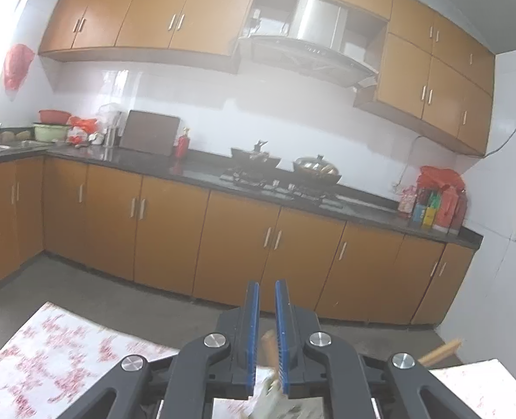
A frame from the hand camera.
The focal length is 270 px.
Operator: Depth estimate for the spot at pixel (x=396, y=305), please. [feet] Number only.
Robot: 5.2
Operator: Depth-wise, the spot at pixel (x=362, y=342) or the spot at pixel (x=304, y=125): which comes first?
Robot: spot at pixel (x=362, y=342)
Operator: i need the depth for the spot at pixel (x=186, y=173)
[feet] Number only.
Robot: 4.6
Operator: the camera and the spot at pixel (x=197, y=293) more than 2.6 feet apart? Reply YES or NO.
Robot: YES
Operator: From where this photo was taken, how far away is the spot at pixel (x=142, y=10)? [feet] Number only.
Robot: 4.2
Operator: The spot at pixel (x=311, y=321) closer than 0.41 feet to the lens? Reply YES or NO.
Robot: YES
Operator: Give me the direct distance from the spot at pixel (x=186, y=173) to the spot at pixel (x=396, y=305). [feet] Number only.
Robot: 5.2
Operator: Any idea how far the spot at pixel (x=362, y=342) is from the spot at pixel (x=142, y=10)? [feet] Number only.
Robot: 8.5
